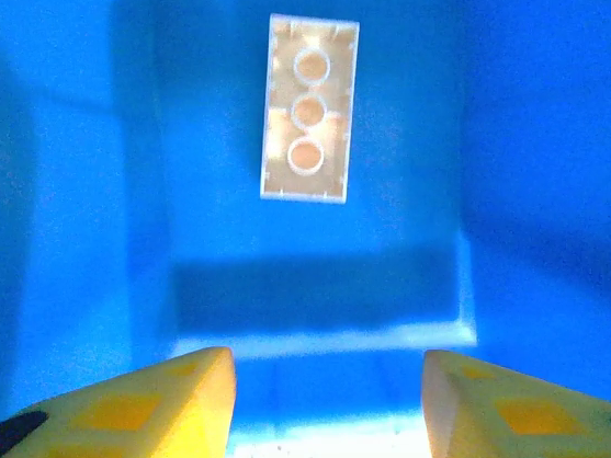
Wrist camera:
Q1. Identify the one closer to the camera: the blue tray at column 541, row 172 or the cream brick at column 308, row 106.
A1. The blue tray.

Q2. Is the spot at column 273, row 141 nearer the camera than the spot at column 228, row 275 is?
A2. Yes.

Q3. I'm checking: the spot at column 290, row 150 further than 30 cm from the camera?
A3. No.

Q4. Need the closer of the spot at column 372, row 290 and the spot at column 60, row 138 to the camera.
A4. The spot at column 60, row 138.

Q5. Based on this photo, what's the distance between the cream brick at column 308, row 106 and the blue tray at column 541, row 172? No need to be exact.
A5. 8 cm.

Q6. the depth at the spot at column 353, row 164? No need to be exact.
A6. 18 cm.

